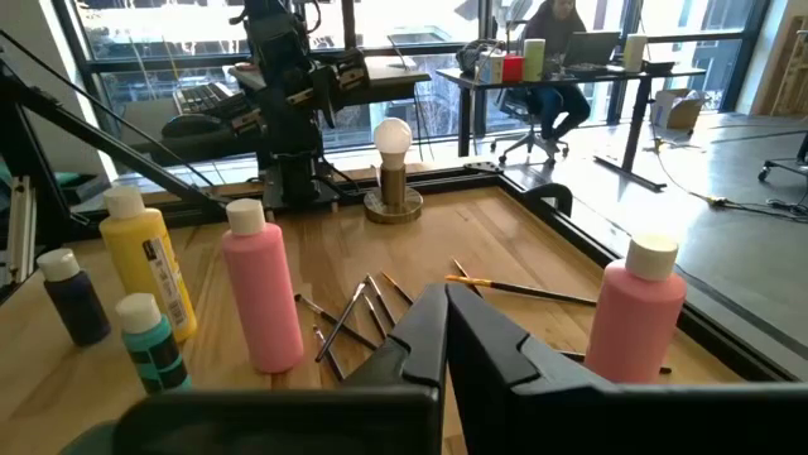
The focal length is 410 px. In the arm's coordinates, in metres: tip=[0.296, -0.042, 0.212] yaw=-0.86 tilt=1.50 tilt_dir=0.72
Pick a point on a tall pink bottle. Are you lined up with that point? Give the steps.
Tall pink bottle: pixel (254, 238)
Where the gripper would land, going straight down: below the image
Offset right in the image ≈ -0.142 m
Offset up in the image ≈ 0.199 m
Image right, in the arm's axes = (cos(yaw), sin(yaw)) = (cos(-0.86), sin(-0.86)) = (0.652, -0.758)
Image up, in the arm's axes = (-sin(yaw), cos(yaw)) = (0.758, 0.652)
Move = offset right * image right + offset up * image up = -0.142 * (0.652, -0.758) + 0.199 * (0.758, 0.652) = (0.058, 0.237) m
Goal = tip + move = (0.296, -0.042) + (0.058, 0.237) = (0.354, 0.195) m
Distance to move = sqrt(0.058^2 + 0.237^2) = 0.244 m
Lined up (within 0.02 m)? 0.244 >= 0.02, so no
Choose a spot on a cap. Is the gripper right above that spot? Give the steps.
Cap: pixel (652, 248)
Where the gripper would land, going straight down: below the image
Offset right in the image ≈ 0.131 m
Offset up in the image ≈ 0.130 m
Image right, in the arm's axes = (cos(yaw), sin(yaw)) = (cos(-0.86), sin(-0.86)) = (0.652, -0.758)
Image up, in the arm's axes = (-sin(yaw), cos(yaw)) = (0.758, 0.652)
Move = offset right * image right + offset up * image up = 0.131 * (0.652, -0.758) + 0.130 * (0.758, 0.652) = (0.184, -0.015) m
Goal = tip + move = (0.296, -0.042) + (0.184, -0.015) = (0.480, -0.057) m
Distance to move = sqrt(0.184^2 + (-0.015)^2) = 0.185 m
Lined up (within 0.02 m)? 0.185 >= 0.02, so no
